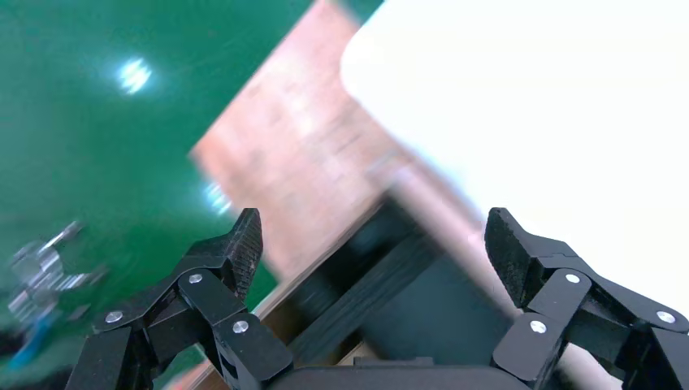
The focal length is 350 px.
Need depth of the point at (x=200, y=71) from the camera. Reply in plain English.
0.494 m.
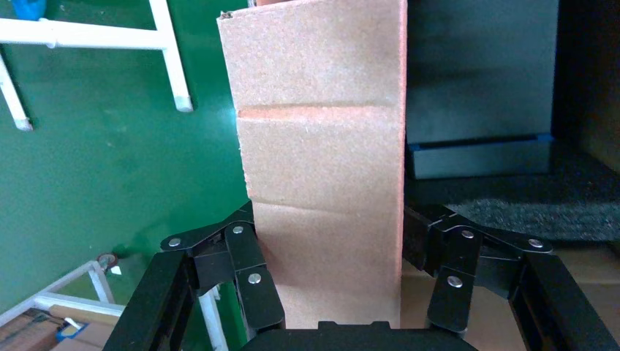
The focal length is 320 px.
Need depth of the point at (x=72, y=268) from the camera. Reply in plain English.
1.957 m.
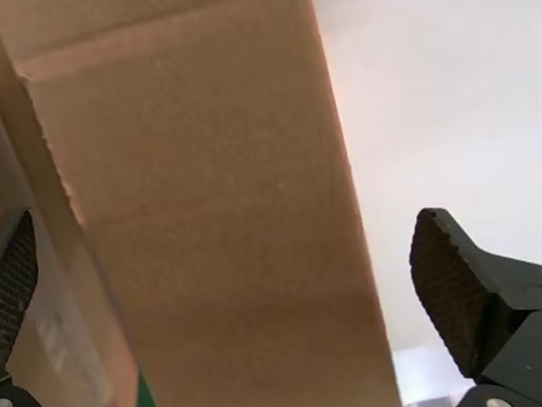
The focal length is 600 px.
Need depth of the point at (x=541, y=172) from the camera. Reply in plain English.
0.394 m.
